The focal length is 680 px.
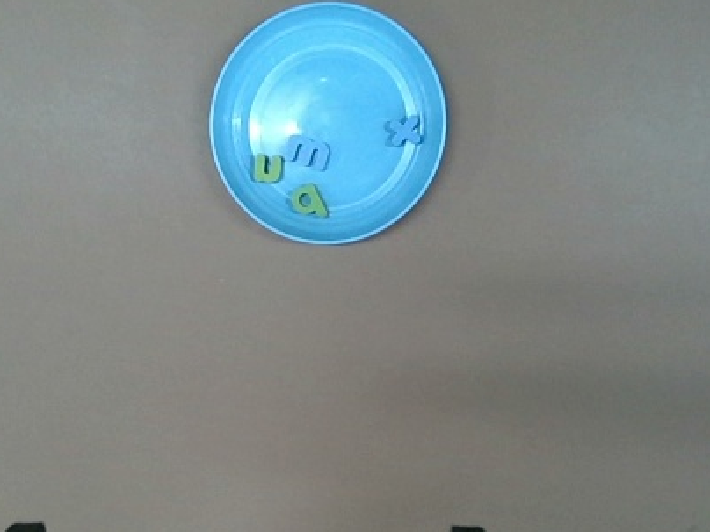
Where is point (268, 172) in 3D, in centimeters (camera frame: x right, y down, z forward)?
(-7.8, -8.1, 60.1)

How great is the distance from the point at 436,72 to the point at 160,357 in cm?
35.1

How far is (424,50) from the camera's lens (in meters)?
0.573

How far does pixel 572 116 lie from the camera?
1.994 feet

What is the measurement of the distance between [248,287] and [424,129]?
207mm

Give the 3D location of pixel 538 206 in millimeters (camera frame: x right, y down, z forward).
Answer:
(158, -51, 616)

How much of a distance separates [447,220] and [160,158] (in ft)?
0.857

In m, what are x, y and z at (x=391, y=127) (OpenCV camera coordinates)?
(0.029, -0.118, 0.598)

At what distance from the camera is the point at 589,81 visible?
1.984ft

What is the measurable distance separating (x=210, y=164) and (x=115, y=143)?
3.47 inches

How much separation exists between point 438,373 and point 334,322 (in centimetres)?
10.6

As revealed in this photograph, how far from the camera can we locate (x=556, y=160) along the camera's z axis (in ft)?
2.006

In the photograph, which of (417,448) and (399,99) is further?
(417,448)

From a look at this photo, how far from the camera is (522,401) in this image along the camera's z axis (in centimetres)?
63.5

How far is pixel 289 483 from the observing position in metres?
0.641

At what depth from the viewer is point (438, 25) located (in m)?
0.597

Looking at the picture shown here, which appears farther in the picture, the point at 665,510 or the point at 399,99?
the point at 665,510

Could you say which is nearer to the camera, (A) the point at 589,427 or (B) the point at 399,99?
(B) the point at 399,99

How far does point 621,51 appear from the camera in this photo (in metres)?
0.603

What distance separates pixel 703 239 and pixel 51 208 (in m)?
0.582

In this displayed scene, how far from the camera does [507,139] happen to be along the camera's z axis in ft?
1.997
